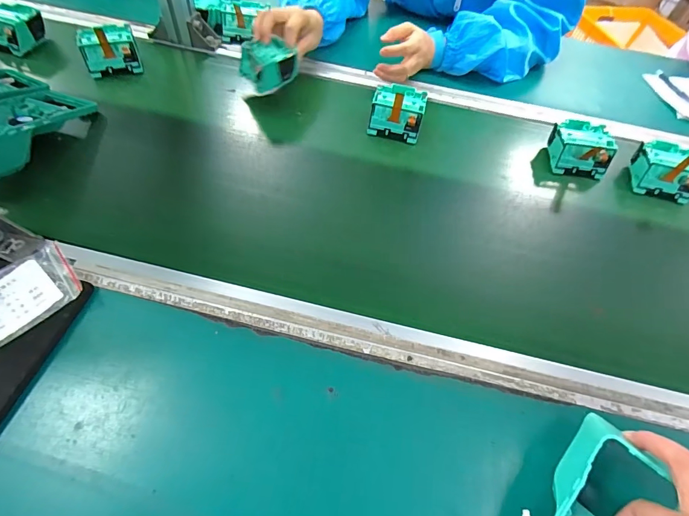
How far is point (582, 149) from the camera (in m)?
0.500
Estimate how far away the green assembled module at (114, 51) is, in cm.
56.8
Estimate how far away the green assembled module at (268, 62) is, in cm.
53.6
